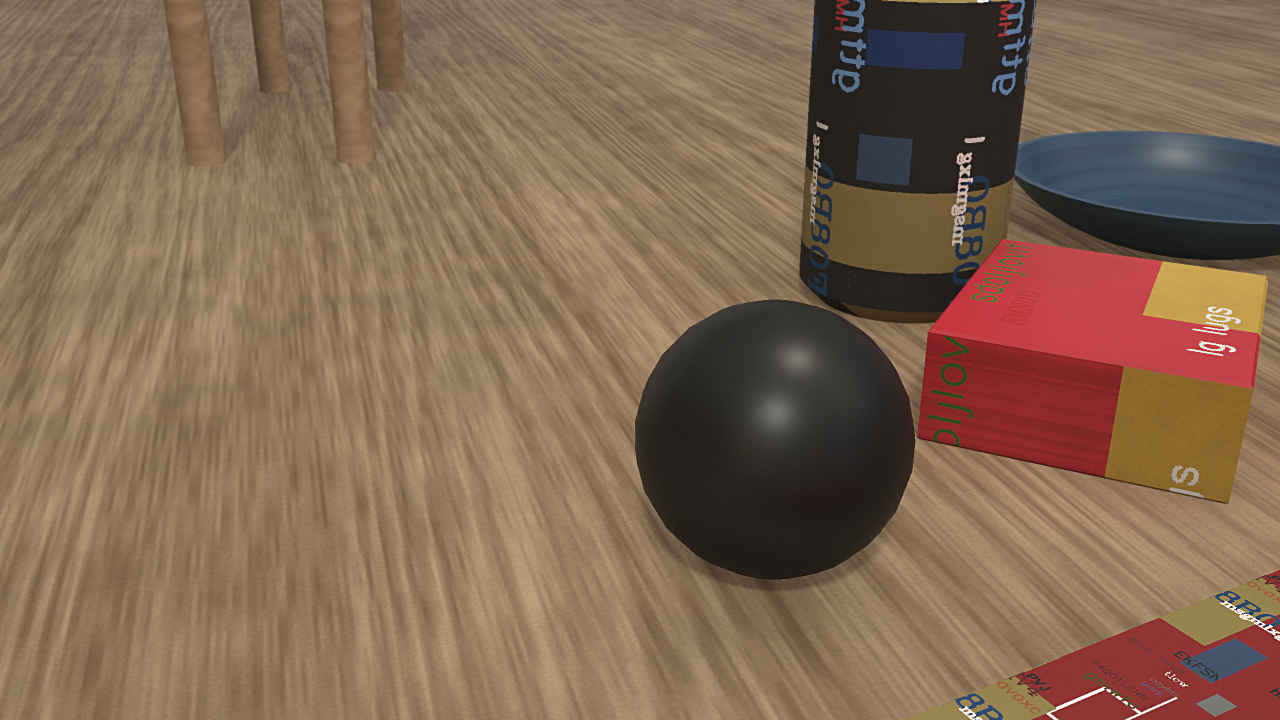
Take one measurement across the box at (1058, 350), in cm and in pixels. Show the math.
Real span ≈ 7.2 cm
Endpoints: (935, 324), (1252, 391)
Span in the image = √((1252 - 935)² + (391 - 324)²) = 324 px
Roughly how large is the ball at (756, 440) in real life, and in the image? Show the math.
Real span ≈ 5.4 cm
Endpoints: (635, 440), (914, 440)
Span in the image = 914 - 635 = 279 px
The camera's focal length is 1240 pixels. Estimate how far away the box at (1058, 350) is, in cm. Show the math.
Distance = focal length × real span / span in the image = 1240 × 7.2 / 324 = 27.6 cm
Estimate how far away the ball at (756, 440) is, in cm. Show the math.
Distance = focal length × real span / span in the image = 1240 × 5.4 / 279 = 24.0 cm
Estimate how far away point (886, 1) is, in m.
0.35
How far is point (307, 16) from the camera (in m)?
1.01
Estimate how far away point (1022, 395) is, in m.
0.30
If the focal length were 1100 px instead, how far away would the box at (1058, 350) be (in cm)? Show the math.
Distance = focal length × real span / span in the image = 1100 × 7.2 / 324 = 24.4 cm
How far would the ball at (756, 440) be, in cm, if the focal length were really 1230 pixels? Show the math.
Distance = focal length × real span / span in the image = 1230 × 5.4 / 279 = 23.8 cm
